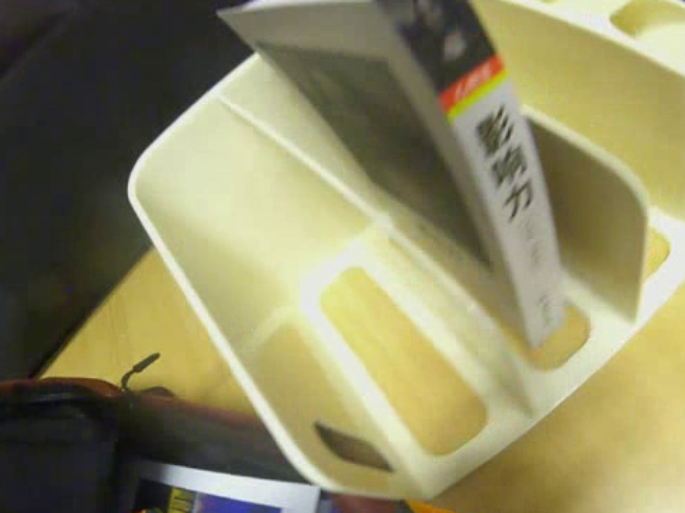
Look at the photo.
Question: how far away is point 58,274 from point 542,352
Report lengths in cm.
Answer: 51.0 cm

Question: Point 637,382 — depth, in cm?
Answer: 22.0 cm

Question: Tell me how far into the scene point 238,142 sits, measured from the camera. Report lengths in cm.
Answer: 27.6 cm

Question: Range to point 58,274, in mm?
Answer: 464 mm

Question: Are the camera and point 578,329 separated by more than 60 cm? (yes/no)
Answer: no

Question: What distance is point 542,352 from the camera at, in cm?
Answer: 25.3 cm

